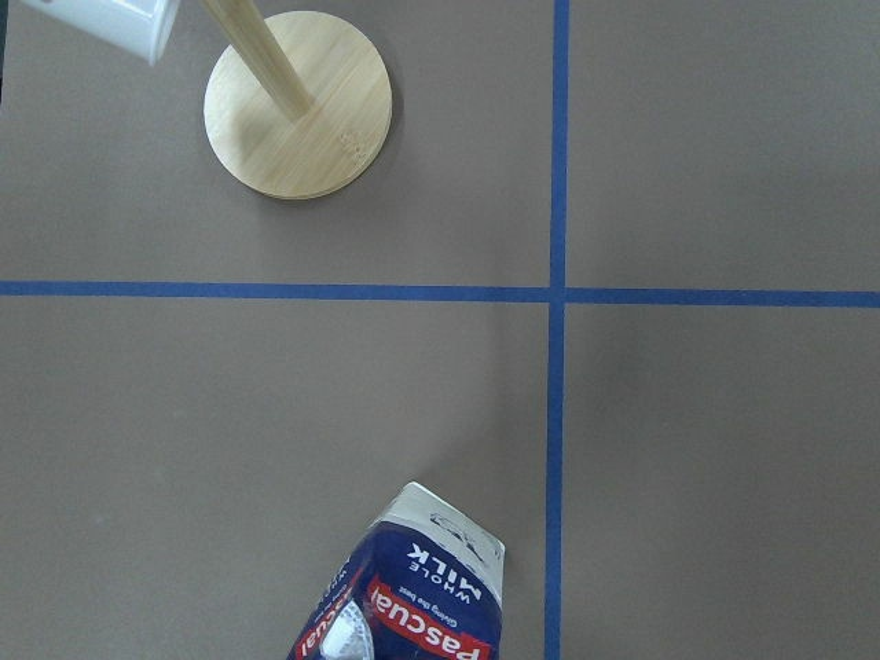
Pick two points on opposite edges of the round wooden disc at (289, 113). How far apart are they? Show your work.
Actual span ≈ 12.7 cm
Endpoints: (222, 163), (377, 51)
Span in the image = √((377 - 222)² + (163 - 51)²) = 191 px
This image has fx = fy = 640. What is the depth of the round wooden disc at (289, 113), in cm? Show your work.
Depth = focal length × actual span / span in the image = 640 × 12.7 / 191 = 42.6 cm
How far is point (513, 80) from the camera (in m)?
0.428
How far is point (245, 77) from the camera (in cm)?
42.8
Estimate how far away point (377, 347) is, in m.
0.423
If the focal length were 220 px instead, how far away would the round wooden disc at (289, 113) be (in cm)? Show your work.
Depth = focal length × actual span / span in the image = 220 × 12.7 / 191 = 14.6 cm
